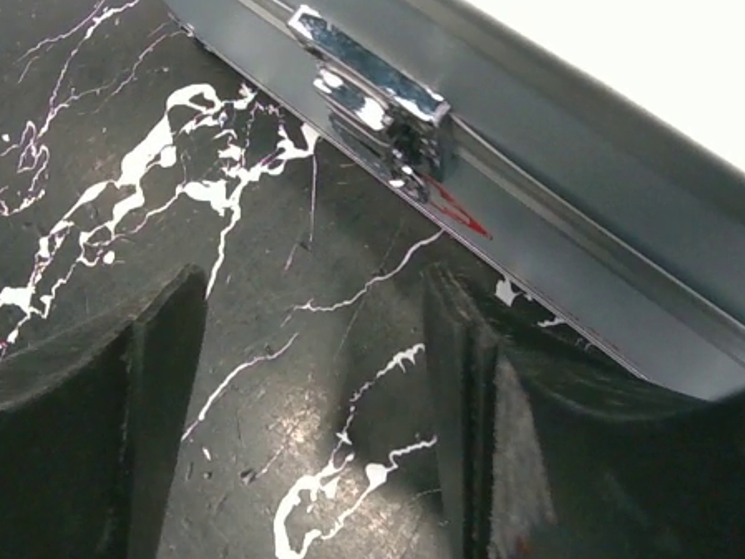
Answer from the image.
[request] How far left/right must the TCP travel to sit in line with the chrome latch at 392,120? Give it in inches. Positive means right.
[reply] 0.7
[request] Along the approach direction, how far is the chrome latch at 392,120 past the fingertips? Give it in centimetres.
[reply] 0.9
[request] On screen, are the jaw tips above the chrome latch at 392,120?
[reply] no
